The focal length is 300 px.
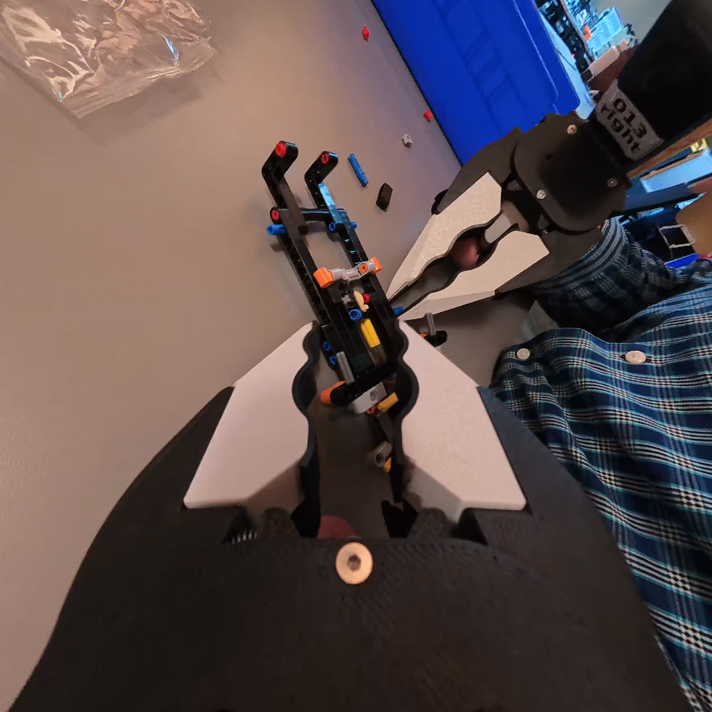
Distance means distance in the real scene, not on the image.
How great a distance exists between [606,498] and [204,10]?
0.362 metres

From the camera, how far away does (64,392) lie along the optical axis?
0.324 ft

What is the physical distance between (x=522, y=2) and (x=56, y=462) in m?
0.680

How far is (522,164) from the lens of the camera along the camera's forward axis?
18.3 centimetres

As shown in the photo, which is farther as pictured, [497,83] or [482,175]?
[497,83]

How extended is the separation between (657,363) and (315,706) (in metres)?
0.273

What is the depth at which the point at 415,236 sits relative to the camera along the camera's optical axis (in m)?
0.259

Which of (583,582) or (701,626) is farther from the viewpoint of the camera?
(701,626)

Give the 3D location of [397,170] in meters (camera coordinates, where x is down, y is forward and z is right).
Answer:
(-0.167, 0.268, 0.037)

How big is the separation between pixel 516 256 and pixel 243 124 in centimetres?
18.3

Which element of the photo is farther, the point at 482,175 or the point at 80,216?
the point at 482,175

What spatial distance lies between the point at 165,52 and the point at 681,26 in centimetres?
22.2

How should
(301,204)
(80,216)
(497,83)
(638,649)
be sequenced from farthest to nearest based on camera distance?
1. (497,83)
2. (301,204)
3. (80,216)
4. (638,649)

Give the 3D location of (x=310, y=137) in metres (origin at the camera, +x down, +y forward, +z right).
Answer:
(-0.152, 0.208, -0.031)

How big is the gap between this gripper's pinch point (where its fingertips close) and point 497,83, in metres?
0.328

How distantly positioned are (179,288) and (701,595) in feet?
0.857

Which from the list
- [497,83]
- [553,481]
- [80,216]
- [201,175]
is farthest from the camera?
[497,83]

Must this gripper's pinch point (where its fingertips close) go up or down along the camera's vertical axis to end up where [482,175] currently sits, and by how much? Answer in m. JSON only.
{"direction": "up", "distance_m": 0.099}

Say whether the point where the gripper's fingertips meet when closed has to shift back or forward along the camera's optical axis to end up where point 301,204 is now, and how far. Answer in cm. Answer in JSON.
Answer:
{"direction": "forward", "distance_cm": 3.3}

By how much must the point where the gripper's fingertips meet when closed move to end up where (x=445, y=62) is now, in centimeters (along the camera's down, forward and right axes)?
(-29.6, 16.5, 9.5)

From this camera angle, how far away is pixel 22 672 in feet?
0.260

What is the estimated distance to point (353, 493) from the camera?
0.505 ft

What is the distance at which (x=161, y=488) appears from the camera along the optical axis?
6.5cm

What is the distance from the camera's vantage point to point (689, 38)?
0.107m

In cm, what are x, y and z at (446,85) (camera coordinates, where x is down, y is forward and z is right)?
(-29.6, 32.7, 9.9)

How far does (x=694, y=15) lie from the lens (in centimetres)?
10.3

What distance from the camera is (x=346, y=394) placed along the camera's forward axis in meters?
0.148
